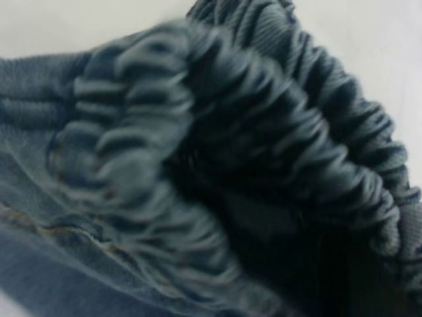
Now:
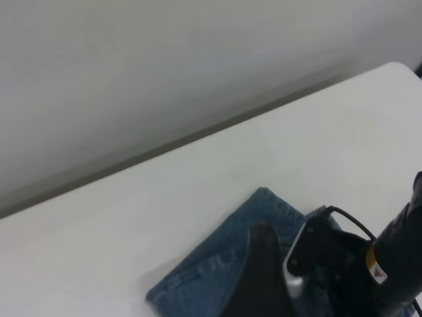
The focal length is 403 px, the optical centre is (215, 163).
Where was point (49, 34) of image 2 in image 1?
out of view
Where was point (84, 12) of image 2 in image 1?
out of view
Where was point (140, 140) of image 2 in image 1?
out of view
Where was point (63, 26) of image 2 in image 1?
out of view
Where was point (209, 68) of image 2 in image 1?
out of view
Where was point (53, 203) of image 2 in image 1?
out of view
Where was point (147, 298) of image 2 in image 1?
out of view
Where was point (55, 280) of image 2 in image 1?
out of view
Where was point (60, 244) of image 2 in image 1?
out of view
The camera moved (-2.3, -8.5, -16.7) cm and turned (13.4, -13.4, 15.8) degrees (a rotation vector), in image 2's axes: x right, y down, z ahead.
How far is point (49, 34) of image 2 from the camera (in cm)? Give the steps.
In image 1: out of view, so can't triangulate
Estimated depth ≈ 41.7 cm
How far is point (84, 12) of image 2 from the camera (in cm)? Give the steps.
In image 1: out of view, so can't triangulate
Estimated depth ≈ 41.7 cm
